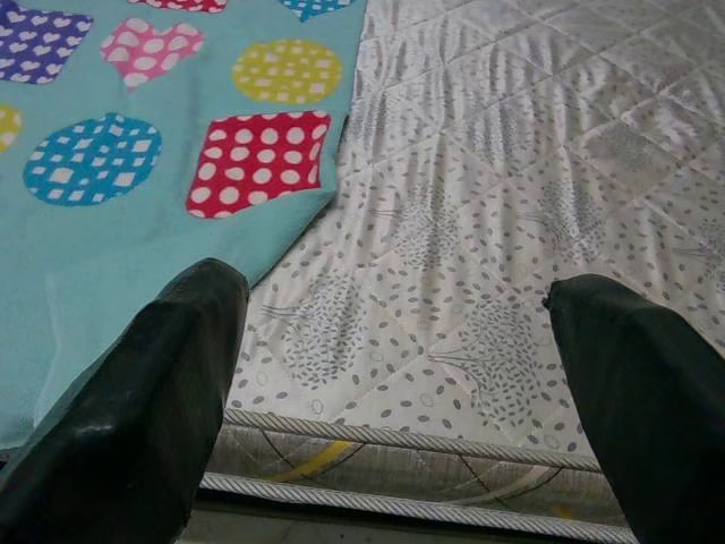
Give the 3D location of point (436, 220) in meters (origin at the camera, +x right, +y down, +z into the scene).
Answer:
(0.072, -0.046, 0.451)

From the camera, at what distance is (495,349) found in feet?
1.25

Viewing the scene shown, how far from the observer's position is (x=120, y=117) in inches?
19.74

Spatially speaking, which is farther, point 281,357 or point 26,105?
point 26,105

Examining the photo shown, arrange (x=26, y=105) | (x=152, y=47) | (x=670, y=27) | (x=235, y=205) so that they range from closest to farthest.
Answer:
(x=235, y=205)
(x=26, y=105)
(x=152, y=47)
(x=670, y=27)

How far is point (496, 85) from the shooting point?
0.57m

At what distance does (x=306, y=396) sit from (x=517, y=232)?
0.827ft

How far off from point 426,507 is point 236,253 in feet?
0.86

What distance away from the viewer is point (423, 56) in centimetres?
59.8

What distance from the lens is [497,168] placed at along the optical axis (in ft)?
1.62

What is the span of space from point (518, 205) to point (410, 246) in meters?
0.13

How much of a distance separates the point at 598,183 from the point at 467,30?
30.0 centimetres

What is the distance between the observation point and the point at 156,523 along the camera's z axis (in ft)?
0.21

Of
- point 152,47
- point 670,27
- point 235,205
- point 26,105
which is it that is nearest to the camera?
point 235,205

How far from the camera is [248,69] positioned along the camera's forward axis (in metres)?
0.56

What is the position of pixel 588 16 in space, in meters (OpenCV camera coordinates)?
(0.332, -0.371, 0.680)

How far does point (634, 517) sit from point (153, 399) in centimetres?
7.6

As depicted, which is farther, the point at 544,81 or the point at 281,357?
the point at 544,81

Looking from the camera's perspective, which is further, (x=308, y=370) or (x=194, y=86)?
(x=194, y=86)

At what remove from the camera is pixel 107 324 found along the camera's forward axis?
35.6 centimetres

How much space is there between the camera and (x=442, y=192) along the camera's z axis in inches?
18.53

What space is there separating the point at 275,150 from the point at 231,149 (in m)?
0.05

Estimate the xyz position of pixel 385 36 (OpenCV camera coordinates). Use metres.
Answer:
(0.030, -0.309, 0.617)
